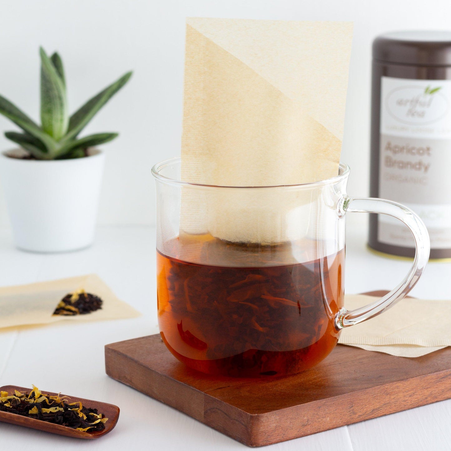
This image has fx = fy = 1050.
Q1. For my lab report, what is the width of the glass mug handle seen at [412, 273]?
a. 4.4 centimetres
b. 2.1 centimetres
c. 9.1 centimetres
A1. a

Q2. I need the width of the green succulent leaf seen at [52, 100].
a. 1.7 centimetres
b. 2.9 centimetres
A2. a

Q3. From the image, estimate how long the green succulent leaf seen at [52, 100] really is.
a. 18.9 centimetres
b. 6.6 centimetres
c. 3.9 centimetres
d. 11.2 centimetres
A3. b

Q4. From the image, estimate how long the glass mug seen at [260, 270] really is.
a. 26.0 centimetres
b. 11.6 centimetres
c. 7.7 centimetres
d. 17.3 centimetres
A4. b

